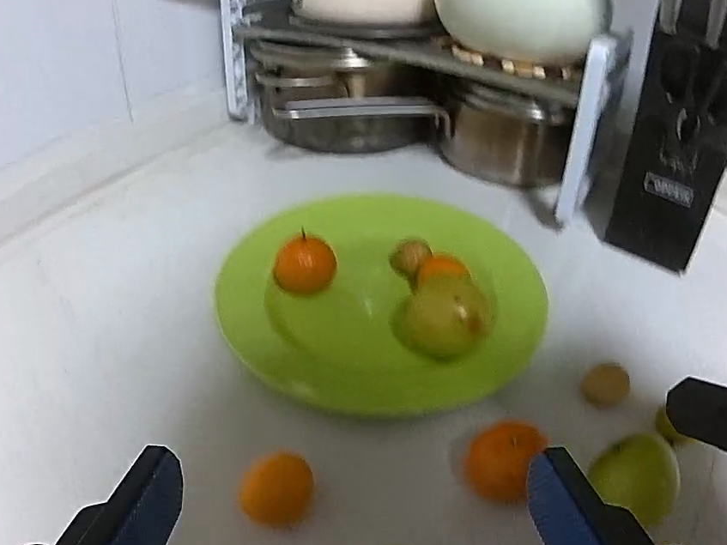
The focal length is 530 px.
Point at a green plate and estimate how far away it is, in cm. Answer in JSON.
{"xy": [329, 348], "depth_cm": 32.3}
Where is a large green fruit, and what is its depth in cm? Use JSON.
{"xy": [634, 475], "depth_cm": 21.1}
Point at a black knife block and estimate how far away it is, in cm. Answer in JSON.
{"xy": [653, 196], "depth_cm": 37.6}
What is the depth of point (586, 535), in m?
0.080
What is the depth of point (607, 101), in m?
0.390
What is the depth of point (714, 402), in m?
0.129
